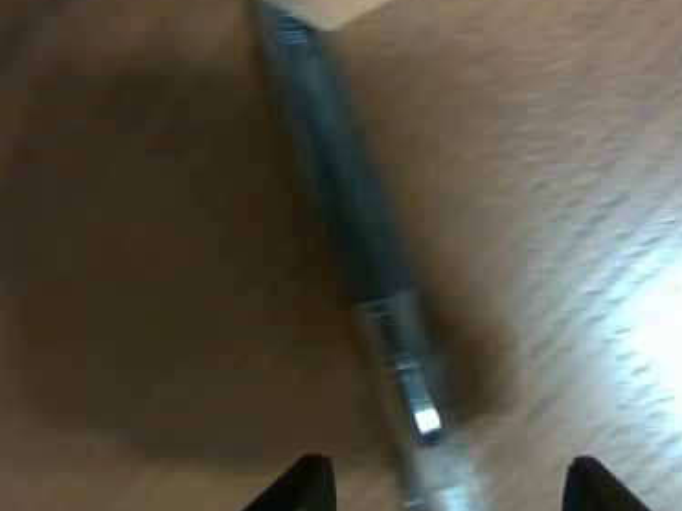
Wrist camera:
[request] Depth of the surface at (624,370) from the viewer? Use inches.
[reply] Roughly 4.1in.
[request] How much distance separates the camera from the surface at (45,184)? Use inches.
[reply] Roughly 4.6in.
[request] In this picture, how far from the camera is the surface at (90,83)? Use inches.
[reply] Roughly 4.4in.
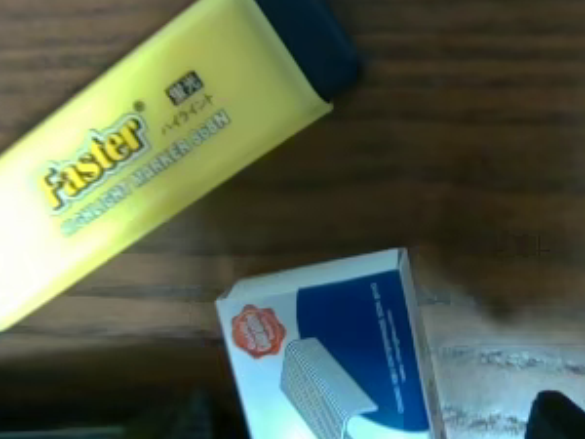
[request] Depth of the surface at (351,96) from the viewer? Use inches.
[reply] Roughly 4.3in.
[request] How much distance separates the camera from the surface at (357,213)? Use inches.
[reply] Roughly 4.4in.
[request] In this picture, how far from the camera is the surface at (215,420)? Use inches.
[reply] Roughly 5.0in.
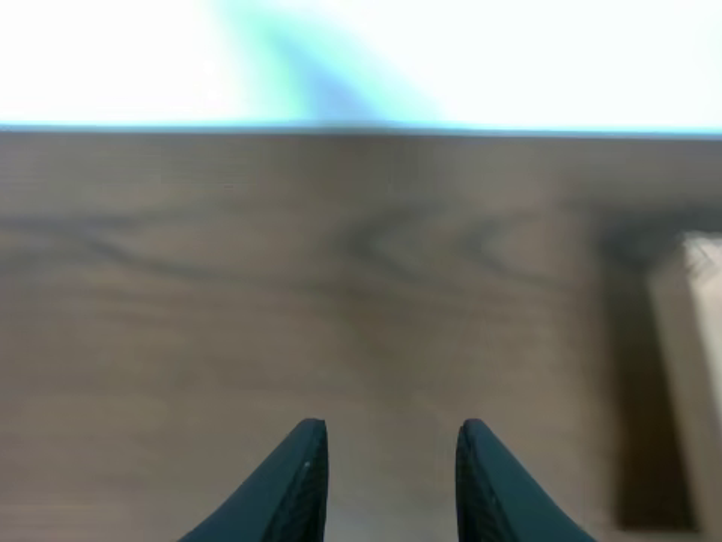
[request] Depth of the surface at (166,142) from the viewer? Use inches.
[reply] Roughly 15.3in.
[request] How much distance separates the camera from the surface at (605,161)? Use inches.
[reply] Roughly 14.9in.
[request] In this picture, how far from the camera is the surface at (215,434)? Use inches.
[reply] Roughly 12.4in.
